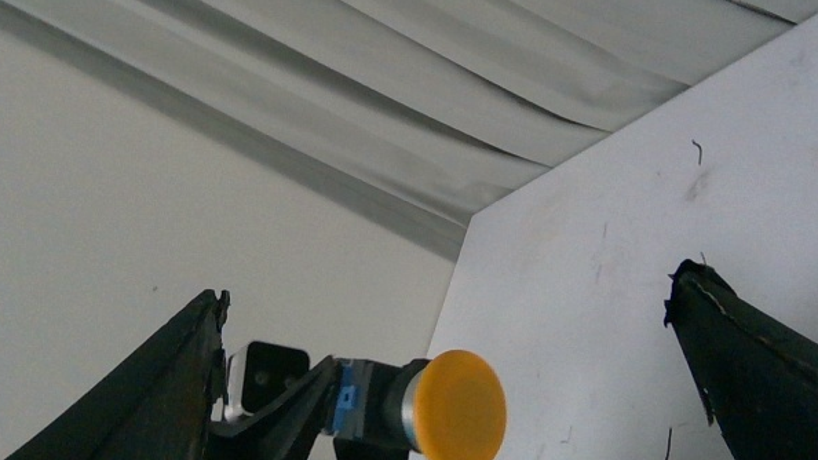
<question>fingers to the round yellow cap at pixel <459, 409> how far
Tell me briefly.</question>
<answer>About 9.7 centimetres.</answer>
